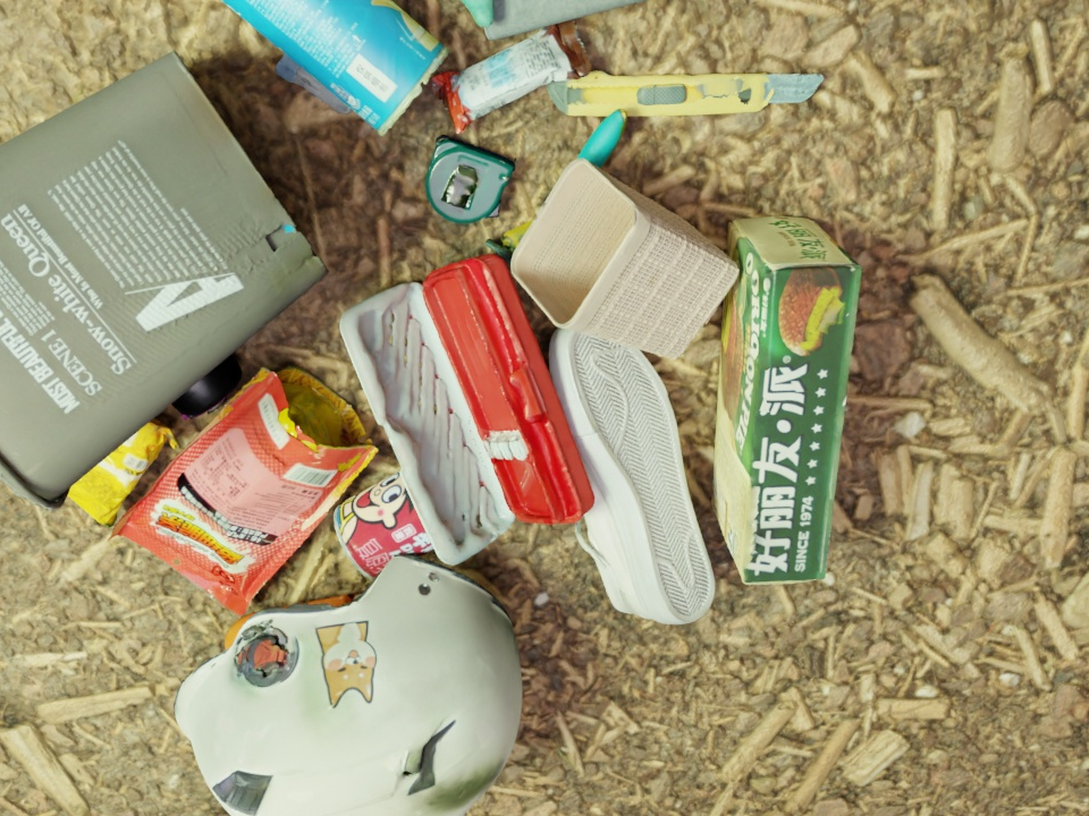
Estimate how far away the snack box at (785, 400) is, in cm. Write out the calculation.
Edge pixels: (797, 217), (767, 584)
Physical size across the view: about 26.1 cm
Apparent size = sqrt((797 - 767)^2 + (584 - 217)^2) = 368 px
Focal length: about 1040 px
Distance from the camera = focal length * physical size / apparent size = 1040 * 26.1 / 368 = 73.8 cm
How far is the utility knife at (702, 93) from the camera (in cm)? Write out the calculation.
Edge pixels: (548, 93), (814, 93)
Physical size across the view: about 17.7 cm
Apparent size = 814 - 548 = 266 px
Distance from the camera = focal length * physical size / apparent size = 1040 * 17.7 / 266 = 69.2 cm
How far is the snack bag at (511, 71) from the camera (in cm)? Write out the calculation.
Edge pixels: (445, 105), (580, 40)
Physical size across the view: about 9.7 cm
Apparent size = sqrt((580 - 445)^2 + (105 - 40)^2) = 150 px
Distance from the camera = focal length * physical size / apparent size = 1040 * 9.7 / 150 = 67.3 cm
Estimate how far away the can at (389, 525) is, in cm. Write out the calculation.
Edge pixels: (385, 478), (421, 553)
Physical size across the view: about 6.5 cm
Apparent size = sqrt((421 - 385)^2 + (553 - 478)^2) = 83 px
Distance from the camera = focal length * physical size / apparent size = 1040 * 6.5 / 83 = 81.4 cm
